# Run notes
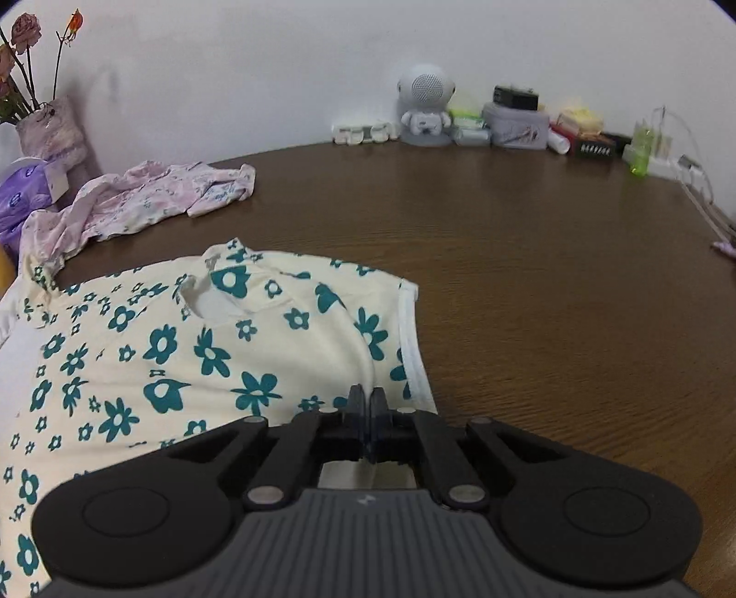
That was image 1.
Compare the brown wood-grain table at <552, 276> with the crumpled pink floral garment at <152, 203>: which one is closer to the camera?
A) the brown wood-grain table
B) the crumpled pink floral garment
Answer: A
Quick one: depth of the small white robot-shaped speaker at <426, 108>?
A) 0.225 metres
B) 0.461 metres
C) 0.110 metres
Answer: B
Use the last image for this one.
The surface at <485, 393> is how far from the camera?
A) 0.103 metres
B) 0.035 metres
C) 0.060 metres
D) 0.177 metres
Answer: D
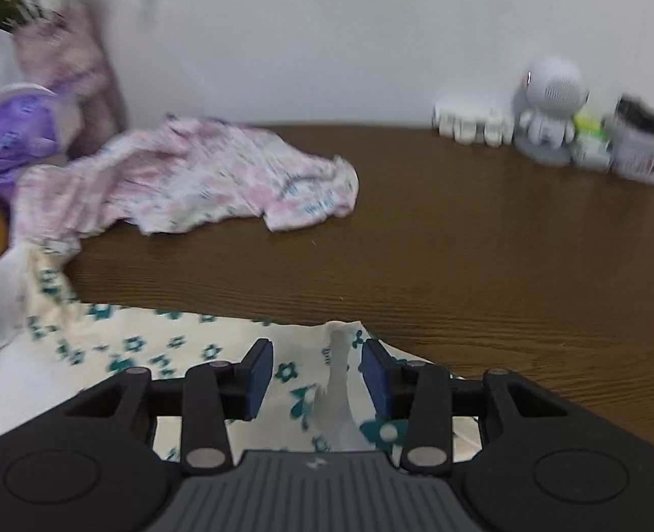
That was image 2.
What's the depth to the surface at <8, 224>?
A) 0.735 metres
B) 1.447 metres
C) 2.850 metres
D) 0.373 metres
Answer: D
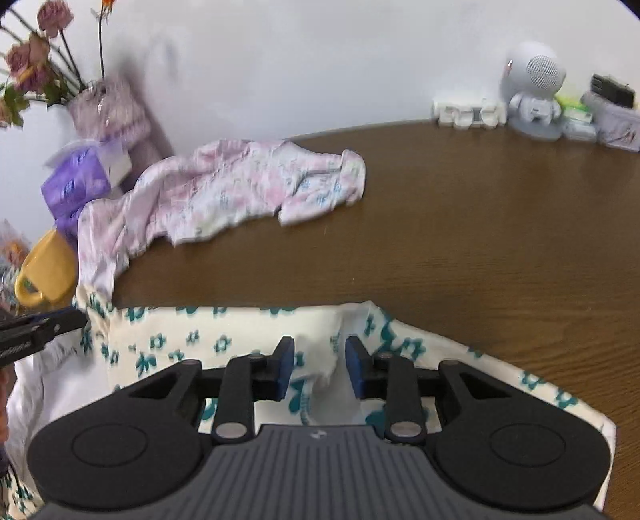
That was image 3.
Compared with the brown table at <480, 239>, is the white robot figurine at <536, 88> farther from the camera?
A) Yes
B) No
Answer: A
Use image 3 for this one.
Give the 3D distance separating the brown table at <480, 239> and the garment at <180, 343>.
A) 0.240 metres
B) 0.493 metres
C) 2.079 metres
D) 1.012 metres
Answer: A
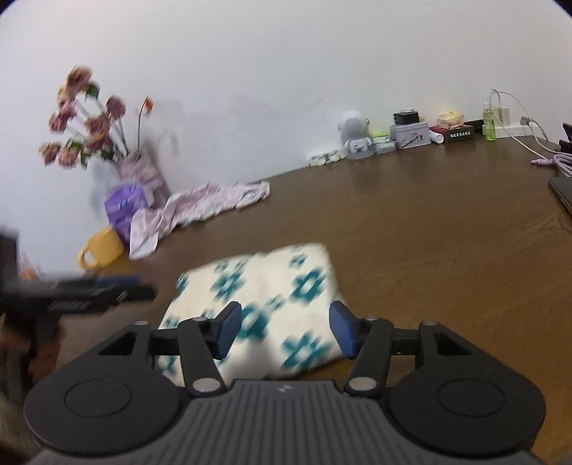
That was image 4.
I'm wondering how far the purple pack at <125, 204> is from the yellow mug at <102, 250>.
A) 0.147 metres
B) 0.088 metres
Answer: A
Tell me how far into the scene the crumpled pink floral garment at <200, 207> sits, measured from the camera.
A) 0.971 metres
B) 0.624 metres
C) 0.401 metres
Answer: B
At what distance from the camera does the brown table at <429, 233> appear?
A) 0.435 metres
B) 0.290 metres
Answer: B
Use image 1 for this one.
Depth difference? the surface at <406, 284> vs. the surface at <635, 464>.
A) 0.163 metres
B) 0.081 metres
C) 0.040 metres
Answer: B
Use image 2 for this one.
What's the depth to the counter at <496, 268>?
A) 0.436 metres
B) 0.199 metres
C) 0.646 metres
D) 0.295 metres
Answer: D
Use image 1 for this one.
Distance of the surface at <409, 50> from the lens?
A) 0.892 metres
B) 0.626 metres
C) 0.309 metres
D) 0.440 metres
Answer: D
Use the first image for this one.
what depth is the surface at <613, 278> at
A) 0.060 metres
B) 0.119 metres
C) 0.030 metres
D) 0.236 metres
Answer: D
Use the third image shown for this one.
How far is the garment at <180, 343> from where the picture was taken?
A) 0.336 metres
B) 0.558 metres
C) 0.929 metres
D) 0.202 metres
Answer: D
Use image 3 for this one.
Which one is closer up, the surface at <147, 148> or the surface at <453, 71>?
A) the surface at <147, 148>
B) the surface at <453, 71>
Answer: B
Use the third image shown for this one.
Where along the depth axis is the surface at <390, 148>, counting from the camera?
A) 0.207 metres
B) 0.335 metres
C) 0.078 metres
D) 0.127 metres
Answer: B
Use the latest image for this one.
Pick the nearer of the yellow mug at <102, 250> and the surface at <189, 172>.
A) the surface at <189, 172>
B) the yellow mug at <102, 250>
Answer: B
